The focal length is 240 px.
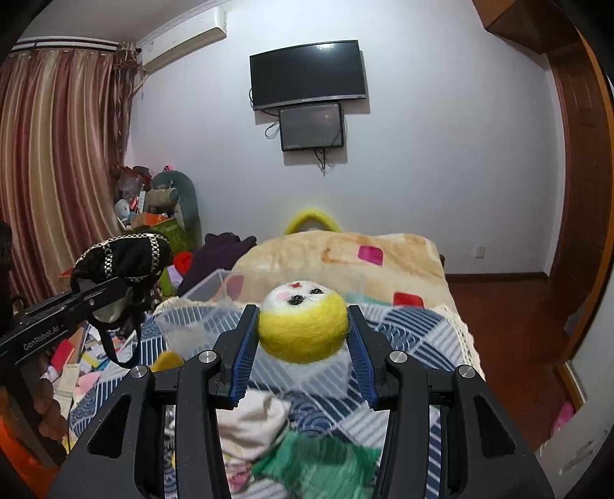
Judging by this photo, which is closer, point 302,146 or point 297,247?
point 297,247

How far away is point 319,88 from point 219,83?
755 mm

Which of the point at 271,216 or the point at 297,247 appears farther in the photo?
the point at 271,216

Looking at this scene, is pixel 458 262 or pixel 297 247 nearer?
pixel 297 247

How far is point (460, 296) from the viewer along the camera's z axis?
139.4 cm

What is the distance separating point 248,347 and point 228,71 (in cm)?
187.4

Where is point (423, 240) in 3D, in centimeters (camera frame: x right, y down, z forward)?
(46.2, -5.5, 80.1)

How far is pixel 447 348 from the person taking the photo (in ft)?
0.772

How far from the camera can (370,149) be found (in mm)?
1336

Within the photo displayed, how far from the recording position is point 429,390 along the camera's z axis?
6.1 cm

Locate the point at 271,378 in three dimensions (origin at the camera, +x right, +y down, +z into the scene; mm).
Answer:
(-32, 139, 242)

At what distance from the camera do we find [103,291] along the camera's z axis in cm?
13.8

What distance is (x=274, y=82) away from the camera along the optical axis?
1.220 metres

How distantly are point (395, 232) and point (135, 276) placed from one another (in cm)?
156.1

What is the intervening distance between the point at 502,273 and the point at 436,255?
134.7 centimetres

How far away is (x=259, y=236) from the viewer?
5.725ft

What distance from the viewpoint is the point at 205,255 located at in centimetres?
84.8
